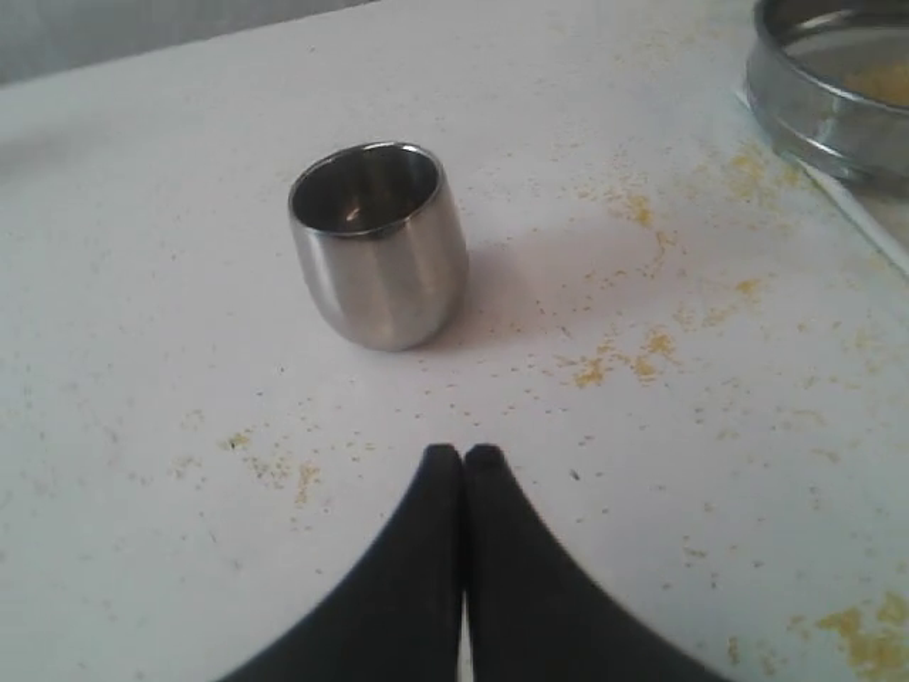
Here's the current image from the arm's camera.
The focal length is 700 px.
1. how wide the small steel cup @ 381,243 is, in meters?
0.070 meters.
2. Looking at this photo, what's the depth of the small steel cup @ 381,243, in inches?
10.8 inches.
